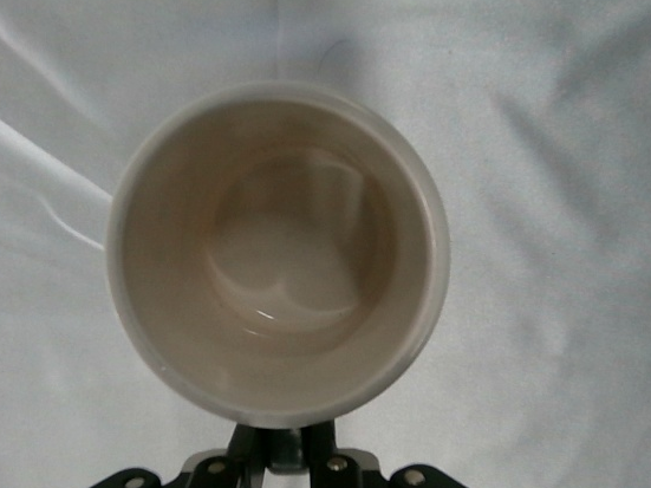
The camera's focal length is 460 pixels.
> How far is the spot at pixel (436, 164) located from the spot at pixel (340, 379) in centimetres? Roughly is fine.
Around 12 cm.
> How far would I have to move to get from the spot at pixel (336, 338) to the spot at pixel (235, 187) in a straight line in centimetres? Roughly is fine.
Around 8 cm.
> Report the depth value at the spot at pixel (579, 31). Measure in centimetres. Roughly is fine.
Around 21 cm.
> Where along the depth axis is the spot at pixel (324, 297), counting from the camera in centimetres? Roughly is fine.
Around 21 cm.
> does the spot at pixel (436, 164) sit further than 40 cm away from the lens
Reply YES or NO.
NO.
